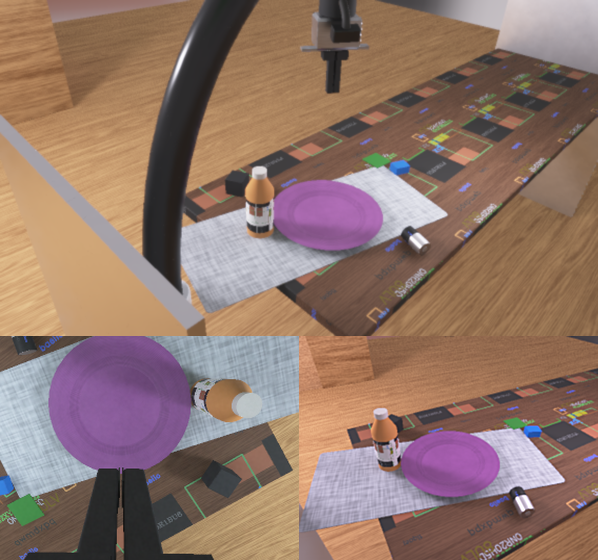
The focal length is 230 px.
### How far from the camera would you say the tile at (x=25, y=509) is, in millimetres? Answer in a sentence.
It's 468 mm away.

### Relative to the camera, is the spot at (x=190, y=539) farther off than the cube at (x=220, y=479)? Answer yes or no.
Yes

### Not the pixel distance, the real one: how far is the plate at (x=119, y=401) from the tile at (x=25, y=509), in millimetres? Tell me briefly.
Approximately 305 mm.

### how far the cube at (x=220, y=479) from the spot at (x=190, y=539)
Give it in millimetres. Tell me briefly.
About 1054 mm, straight-line.

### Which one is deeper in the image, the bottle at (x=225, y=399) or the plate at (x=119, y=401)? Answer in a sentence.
The plate lies farther out.

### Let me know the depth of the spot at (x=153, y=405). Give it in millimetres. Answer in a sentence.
The camera is 425 mm from the spot at (x=153, y=405).

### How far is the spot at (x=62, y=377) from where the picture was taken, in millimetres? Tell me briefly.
Estimated at 385 mm.

